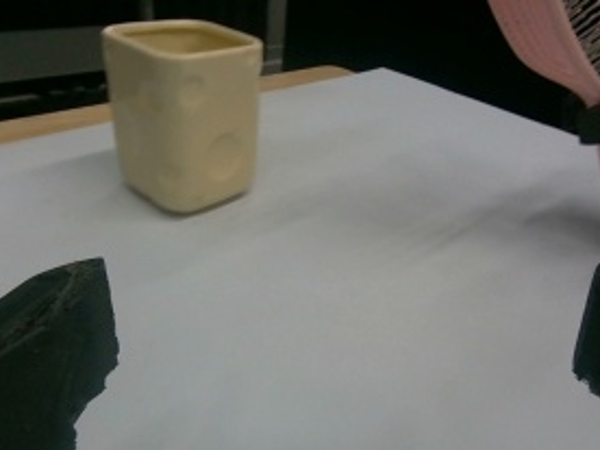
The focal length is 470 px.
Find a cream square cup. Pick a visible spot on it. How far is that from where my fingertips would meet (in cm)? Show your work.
Where the fingertips would meet: at (339, 292), depth ≈ 11.4 cm
Cream square cup: at (183, 64), depth ≈ 26.8 cm
Forward = object depth - fingertip depth = 26.8 - 11.4 = 15.4 cm
Right of the fingertips ≈ -7.6 cm
Down from the fingertips ≈ -12.0 cm
Total distance = √(forward² + right² + down²) = √(15.4² + (-7.6)² + (-12.0)²) = 21.0 cm
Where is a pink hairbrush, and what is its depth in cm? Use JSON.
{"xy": [559, 33], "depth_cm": 26.0}
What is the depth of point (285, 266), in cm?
30.5
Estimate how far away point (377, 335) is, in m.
0.264
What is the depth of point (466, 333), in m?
0.273
